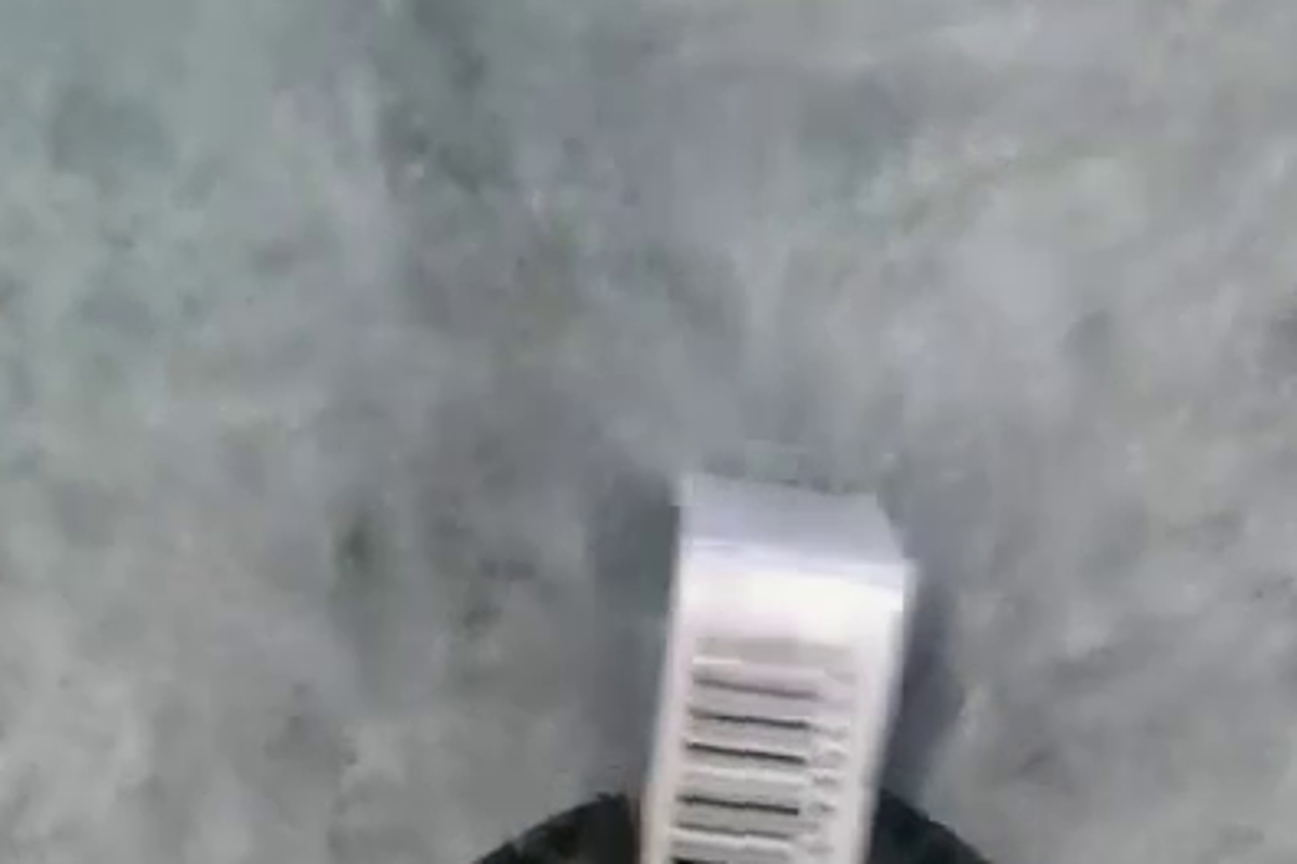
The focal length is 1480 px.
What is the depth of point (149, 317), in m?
0.106
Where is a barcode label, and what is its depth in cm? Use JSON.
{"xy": [763, 747], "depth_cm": 10.4}
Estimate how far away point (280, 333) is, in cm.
10.6
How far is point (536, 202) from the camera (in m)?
0.102
